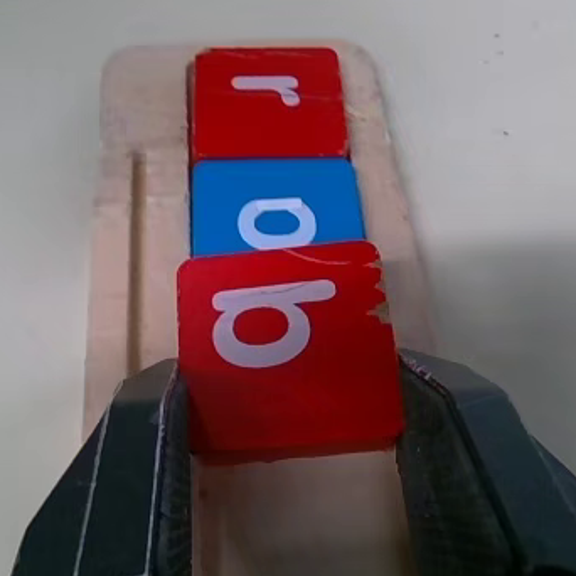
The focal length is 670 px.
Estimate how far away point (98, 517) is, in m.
0.065
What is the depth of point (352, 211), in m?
0.124
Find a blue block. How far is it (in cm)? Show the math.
Location: (251, 206)
Opposite edges: (190, 209), (357, 197)
Span in the image = sqrt((357 - 190)^2 + (209 - 197)^2) = 167 px
Real span: about 3.1 cm
Distance = focal length * real span / span in the image = 670 * 3.1 / 167 = 12.4 cm
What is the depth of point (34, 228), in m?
0.132
